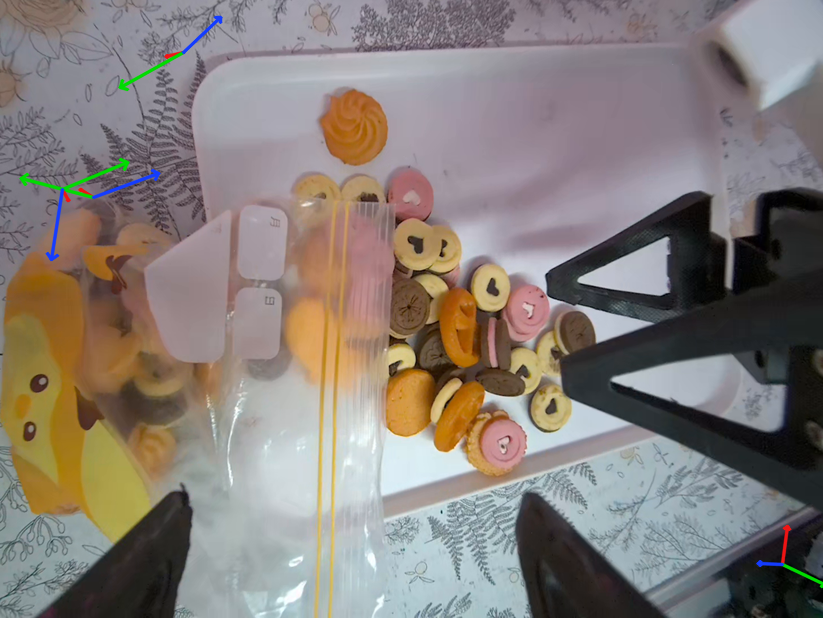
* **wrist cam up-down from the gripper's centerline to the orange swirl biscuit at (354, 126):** up: 0.067 m
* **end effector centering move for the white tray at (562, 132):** right: 0.146 m, then up: 0.060 m
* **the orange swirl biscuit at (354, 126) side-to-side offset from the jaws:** left: 0.002 m
